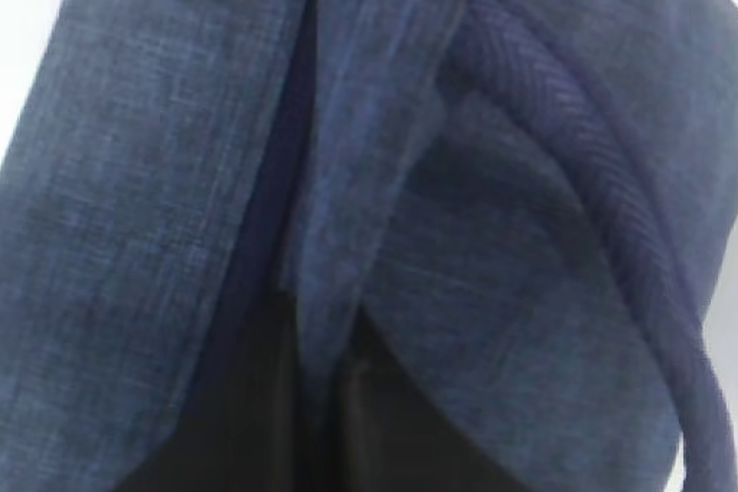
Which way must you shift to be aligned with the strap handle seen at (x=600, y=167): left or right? Right, that's it.
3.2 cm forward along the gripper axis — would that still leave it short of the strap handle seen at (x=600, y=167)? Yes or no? no
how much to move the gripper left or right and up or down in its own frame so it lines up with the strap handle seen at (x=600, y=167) Go 4.9 cm right and 3.1 cm up.
